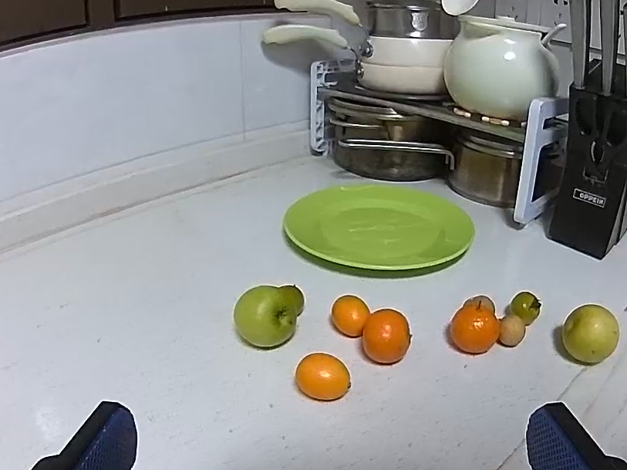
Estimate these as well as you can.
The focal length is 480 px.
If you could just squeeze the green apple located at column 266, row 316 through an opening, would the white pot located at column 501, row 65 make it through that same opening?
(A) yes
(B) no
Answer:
B
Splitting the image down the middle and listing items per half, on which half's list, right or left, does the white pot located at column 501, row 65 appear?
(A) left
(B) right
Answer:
B
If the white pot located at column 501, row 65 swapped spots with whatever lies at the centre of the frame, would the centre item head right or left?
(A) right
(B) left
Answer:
A
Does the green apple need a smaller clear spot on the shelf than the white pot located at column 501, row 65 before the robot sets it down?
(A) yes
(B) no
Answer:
A
